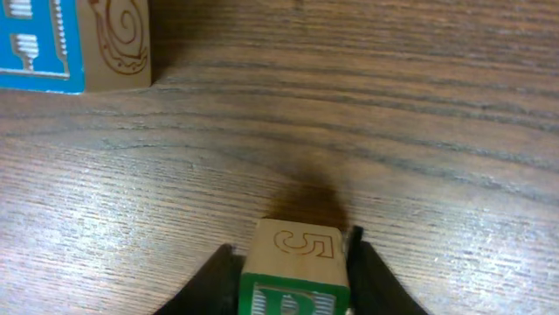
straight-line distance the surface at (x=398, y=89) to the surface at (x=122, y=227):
119 mm
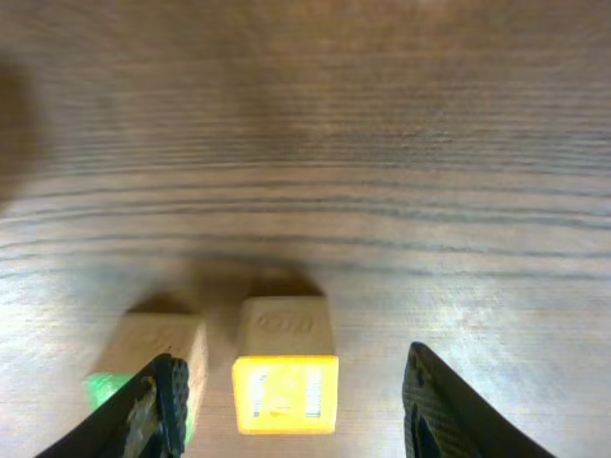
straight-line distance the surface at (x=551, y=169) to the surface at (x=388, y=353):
86 mm
